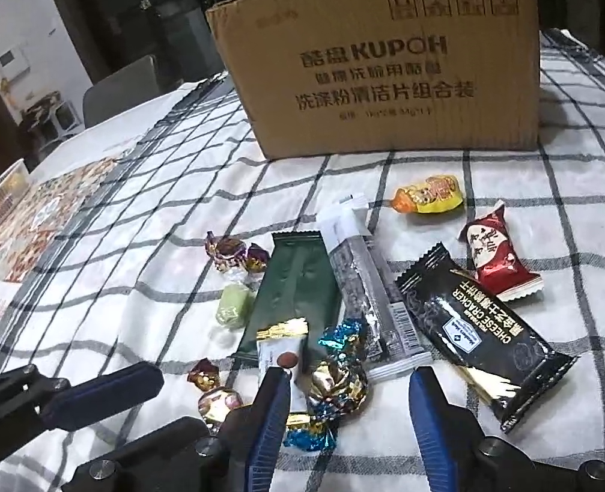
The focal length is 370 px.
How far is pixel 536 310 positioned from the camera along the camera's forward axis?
15.0cm

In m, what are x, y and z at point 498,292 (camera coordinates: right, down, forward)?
(0.091, 0.021, 0.155)

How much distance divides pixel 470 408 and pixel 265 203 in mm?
213

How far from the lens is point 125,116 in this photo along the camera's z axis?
83.8 centimetres

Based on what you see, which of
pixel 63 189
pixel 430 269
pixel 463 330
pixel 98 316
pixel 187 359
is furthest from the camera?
pixel 63 189

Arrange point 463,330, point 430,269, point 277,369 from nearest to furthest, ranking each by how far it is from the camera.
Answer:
point 277,369
point 463,330
point 430,269

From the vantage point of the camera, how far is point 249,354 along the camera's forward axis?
0.184 m

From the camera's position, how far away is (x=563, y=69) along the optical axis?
0.335 m

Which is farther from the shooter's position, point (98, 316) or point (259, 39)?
point (98, 316)

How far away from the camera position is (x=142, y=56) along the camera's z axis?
170.2 centimetres

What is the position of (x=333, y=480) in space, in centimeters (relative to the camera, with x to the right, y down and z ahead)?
(1.0, 9.5, 12.9)

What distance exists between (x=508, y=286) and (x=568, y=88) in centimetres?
30.2

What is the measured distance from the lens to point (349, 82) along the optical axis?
249mm

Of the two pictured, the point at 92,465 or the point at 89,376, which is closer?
the point at 92,465

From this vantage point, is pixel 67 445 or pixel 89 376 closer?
pixel 67 445

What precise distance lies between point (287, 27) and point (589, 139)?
0.249 meters

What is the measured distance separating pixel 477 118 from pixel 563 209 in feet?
0.300

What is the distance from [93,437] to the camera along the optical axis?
18.0 cm

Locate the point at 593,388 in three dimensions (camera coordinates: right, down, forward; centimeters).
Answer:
(12.1, 5.9, 11.1)

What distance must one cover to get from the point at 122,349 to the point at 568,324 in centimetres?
25.3

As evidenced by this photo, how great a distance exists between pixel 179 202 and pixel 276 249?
6.31 inches

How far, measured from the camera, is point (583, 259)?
6.23 inches

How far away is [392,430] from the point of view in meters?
0.136
